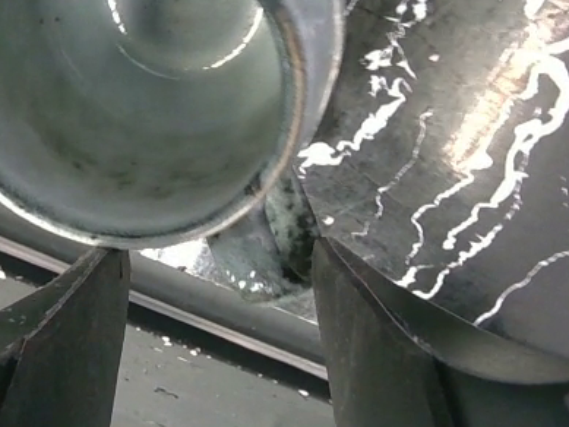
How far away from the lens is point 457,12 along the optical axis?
18.1 centimetres

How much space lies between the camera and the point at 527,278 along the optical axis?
240 mm

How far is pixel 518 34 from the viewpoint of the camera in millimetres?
184

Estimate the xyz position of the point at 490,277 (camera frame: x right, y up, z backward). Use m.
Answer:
(0.082, -0.025, -0.241)

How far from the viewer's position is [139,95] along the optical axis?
0.188 meters

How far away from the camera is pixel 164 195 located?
0.147m

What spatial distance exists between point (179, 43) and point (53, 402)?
0.447 feet

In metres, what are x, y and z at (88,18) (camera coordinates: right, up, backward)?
(-0.063, 0.063, -0.175)

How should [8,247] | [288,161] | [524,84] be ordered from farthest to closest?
1. [8,247]
2. [524,84]
3. [288,161]

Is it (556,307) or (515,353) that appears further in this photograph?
(556,307)

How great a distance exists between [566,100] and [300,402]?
18.4 cm

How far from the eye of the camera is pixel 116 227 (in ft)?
0.443

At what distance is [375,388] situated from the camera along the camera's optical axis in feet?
0.299

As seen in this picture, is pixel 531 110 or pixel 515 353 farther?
pixel 531 110

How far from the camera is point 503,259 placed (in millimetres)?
235

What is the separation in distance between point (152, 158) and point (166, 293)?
0.122 metres

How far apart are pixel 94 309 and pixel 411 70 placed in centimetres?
13.2

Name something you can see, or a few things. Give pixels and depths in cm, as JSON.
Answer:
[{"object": "mug", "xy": [120, 35], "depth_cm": 18.9}]
